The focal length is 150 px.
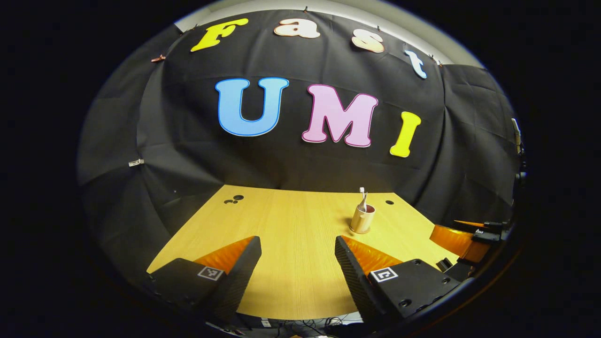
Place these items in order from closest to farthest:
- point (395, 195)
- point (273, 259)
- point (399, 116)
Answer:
1. point (273, 259)
2. point (399, 116)
3. point (395, 195)

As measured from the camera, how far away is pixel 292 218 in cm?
58.4

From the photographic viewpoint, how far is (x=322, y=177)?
0.779 m

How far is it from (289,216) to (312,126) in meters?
0.457

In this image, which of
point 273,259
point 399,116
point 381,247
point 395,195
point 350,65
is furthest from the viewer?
point 395,195

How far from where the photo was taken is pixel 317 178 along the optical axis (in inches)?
30.73

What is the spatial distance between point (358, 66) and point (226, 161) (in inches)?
34.01

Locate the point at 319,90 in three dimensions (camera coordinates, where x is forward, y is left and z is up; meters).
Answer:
(0.574, -0.085, 0.420)

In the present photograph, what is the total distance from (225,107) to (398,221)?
40.47 inches

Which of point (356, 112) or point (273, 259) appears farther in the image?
point (356, 112)

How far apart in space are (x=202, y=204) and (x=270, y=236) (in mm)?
518

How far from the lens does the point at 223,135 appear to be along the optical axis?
63.9 centimetres

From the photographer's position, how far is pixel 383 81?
0.542 m

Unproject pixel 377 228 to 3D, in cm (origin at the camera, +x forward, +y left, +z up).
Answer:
(53.8, -32.8, -26.8)

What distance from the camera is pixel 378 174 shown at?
79.4cm

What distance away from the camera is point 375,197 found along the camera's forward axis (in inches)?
32.21

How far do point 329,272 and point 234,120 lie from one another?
761mm

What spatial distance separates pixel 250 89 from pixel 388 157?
81.0 centimetres

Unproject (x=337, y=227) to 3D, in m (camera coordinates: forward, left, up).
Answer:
(0.547, -0.148, -0.243)

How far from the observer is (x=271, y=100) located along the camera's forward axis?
584mm

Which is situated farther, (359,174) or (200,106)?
(359,174)

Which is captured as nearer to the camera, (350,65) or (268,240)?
(268,240)

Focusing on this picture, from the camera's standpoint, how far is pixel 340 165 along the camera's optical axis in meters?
0.753
